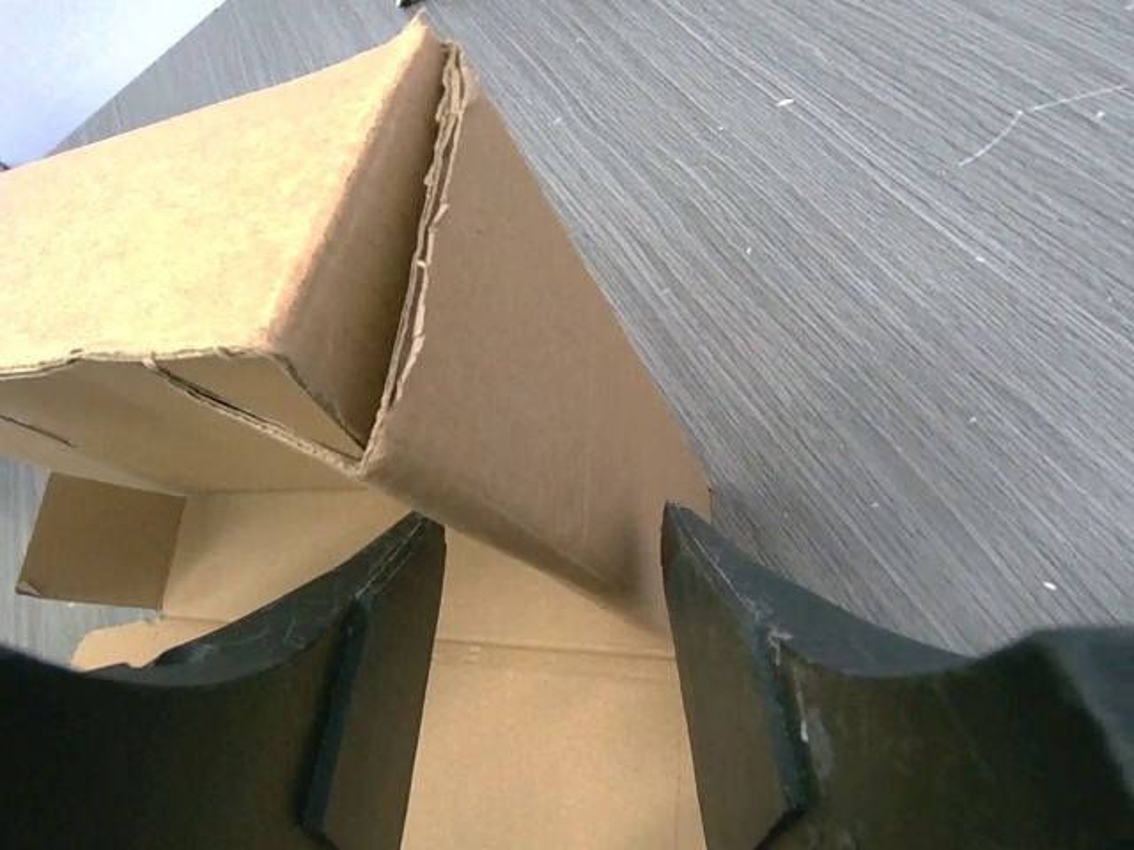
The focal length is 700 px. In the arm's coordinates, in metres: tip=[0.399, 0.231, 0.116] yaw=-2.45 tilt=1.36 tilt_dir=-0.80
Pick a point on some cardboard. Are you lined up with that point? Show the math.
Cardboard: at (316, 282)
Where the gripper would land if lowered straight down: (547, 516)
Error right in the image: about 0.006 m, ignoring height (the point only appears left of the landing spot because of the viewpoint)
Error up in the image: about -0.004 m
Image right, in the arm's axes = (cos(yaw), sin(yaw)) = (cos(-2.45), sin(-2.45)) = (-0.770, -0.638)
Image up, in the arm's axes = (-sin(yaw), cos(yaw)) = (0.638, -0.770)
Move = error right * image right + error up * image up = 0.006 * (-0.770, -0.638) + (-0.004) * (0.638, -0.770) = (-0.007, -0.001) m
Goal = tip + move = (0.399, 0.231) + (-0.007, -0.001) = (0.392, 0.230) m
Length of the move = sqrt((-0.007)^2 + (-0.001)^2) = 0.007 m
Lined up (within 0.02 m)? 0.007 < 0.02, so yes
